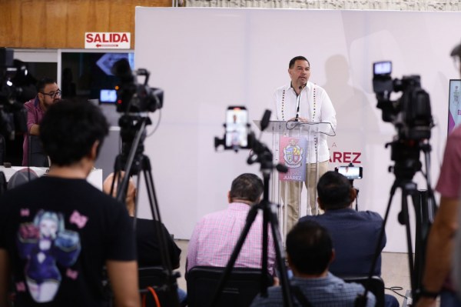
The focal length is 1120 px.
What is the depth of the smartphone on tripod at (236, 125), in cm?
488.4
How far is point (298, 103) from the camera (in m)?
9.93
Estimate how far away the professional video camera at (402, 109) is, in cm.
463.2
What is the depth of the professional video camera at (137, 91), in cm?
494.9
